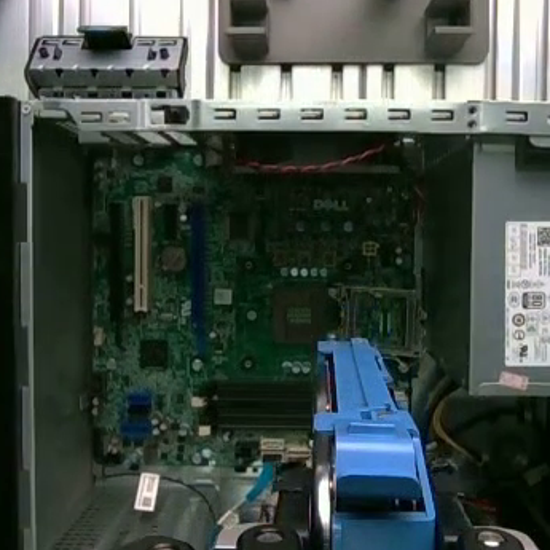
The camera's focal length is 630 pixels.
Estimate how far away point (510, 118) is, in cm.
32.0
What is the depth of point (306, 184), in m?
0.477
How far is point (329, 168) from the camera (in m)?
0.333
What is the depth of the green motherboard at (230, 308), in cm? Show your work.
Physical size ≈ 24.6 cm
Opposite edges: (94, 308), (420, 308)
Size in the image = 420 − 94 = 326 px
Depth = focal length × physical size / size in the image = 630 × 24.6 / 326 = 47.5 cm
